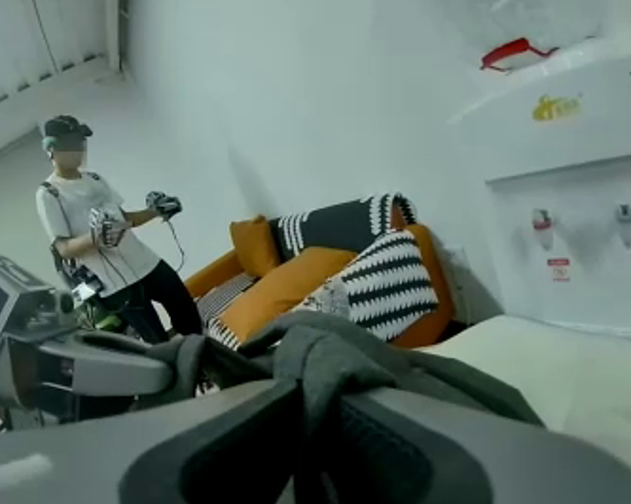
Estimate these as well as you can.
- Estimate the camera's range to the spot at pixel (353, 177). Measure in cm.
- Roughly 101 cm from the viewpoint.
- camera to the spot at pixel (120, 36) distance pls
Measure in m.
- I'd say 1.90 m.
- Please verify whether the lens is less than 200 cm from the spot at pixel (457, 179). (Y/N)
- Y
